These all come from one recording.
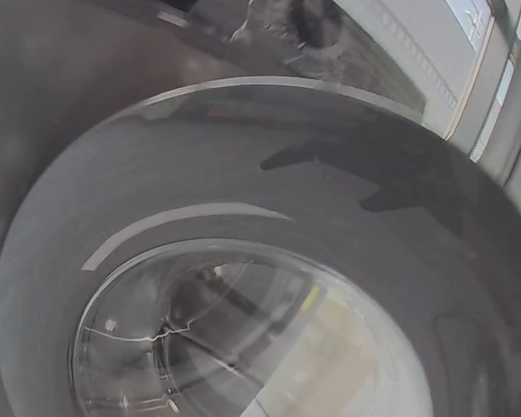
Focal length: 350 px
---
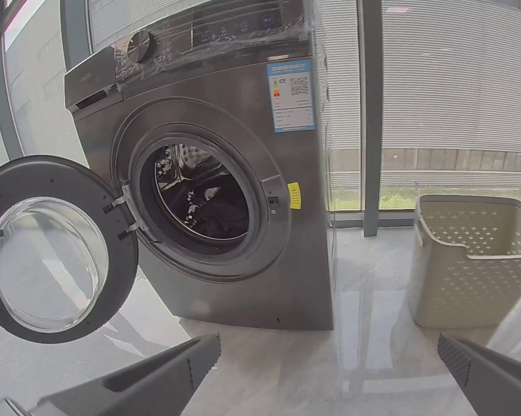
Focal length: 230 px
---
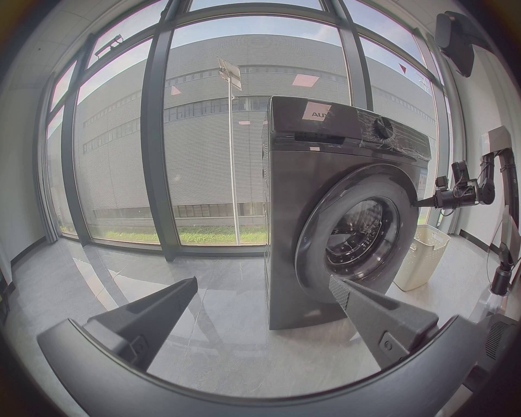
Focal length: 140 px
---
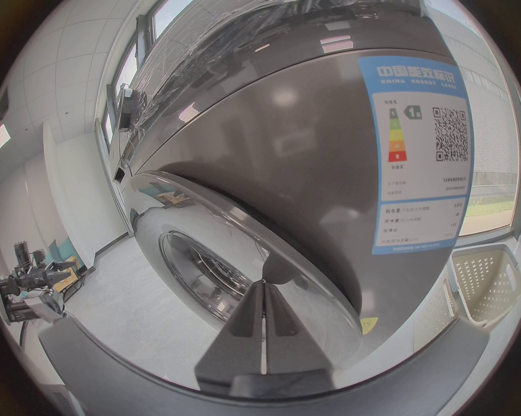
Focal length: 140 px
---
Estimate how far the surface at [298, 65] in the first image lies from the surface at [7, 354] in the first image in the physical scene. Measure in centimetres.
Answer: roughly 40.6 centimeters
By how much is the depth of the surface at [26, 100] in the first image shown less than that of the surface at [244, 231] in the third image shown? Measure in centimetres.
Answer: 86.2 centimeters
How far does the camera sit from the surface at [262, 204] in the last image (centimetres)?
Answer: roughly 9.2 centimeters
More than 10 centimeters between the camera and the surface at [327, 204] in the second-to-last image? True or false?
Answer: true
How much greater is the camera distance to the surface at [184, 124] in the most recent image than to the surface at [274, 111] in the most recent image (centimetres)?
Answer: roughly 2.4 centimeters
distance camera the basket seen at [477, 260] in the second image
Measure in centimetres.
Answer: roughly 37.3 centimeters
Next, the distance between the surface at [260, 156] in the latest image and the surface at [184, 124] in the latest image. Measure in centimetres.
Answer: roughly 6.7 centimeters
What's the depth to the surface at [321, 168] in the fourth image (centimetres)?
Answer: roughly 6.9 centimeters
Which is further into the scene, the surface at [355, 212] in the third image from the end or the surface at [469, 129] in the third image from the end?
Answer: the surface at [355, 212] in the third image from the end
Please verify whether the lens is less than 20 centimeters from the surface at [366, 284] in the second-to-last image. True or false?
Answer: false
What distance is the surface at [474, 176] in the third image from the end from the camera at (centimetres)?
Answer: roughly 81.3 centimeters
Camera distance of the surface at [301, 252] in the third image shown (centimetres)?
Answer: roughly 32.5 centimeters
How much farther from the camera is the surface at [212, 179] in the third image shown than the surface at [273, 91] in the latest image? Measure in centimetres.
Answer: 89.4 centimeters
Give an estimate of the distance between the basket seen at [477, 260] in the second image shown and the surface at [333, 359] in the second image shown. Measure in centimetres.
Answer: roughly 47.1 centimeters
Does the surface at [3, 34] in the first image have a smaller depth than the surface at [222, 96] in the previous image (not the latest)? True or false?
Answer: true
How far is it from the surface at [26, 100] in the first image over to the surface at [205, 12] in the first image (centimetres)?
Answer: roughly 16.1 centimeters
